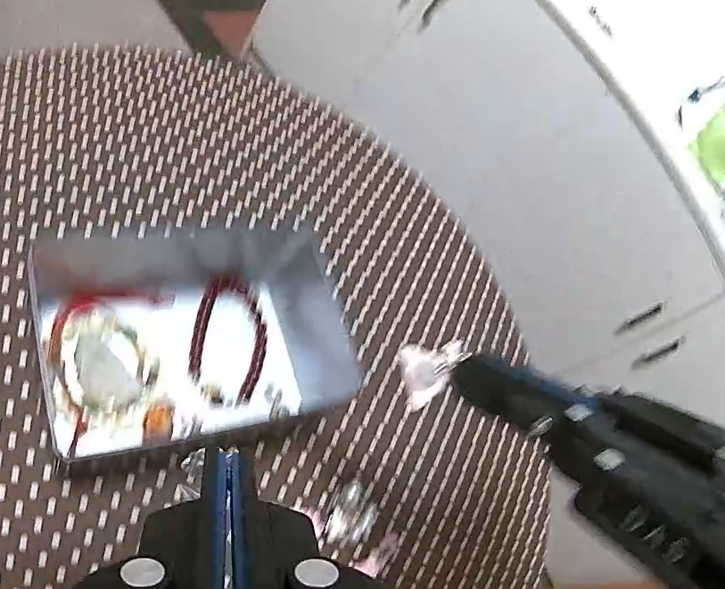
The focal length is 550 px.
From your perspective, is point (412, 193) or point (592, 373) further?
point (592, 373)

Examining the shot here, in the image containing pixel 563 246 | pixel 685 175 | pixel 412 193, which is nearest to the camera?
pixel 412 193

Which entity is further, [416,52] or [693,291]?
[416,52]

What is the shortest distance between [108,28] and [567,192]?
1377mm

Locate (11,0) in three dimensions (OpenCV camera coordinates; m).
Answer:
(-1.018, -0.962, 1.281)

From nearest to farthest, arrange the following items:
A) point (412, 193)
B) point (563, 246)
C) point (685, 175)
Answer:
point (412, 193) → point (685, 175) → point (563, 246)

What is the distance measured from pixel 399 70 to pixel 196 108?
0.849 m

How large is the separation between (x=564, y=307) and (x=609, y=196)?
25.4 cm

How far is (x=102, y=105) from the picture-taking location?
405mm

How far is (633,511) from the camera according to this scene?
7.83 inches

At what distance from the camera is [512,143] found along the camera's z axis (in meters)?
1.058

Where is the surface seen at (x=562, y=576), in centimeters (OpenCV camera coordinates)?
(57.3, 71.4, 125.9)

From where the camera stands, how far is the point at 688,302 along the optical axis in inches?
34.41

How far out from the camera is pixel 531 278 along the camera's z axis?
3.690 feet

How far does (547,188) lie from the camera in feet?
3.396

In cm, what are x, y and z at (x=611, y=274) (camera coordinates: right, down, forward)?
(48.4, -4.3, 98.5)

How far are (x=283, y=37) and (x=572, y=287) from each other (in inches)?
39.56

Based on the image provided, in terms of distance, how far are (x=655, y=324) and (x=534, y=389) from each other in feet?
2.713

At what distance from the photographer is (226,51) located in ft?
5.395

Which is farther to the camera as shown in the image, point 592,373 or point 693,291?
point 592,373

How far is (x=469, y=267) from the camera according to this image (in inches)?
22.61

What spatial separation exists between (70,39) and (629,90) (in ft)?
4.763

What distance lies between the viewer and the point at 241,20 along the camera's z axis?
1760 mm
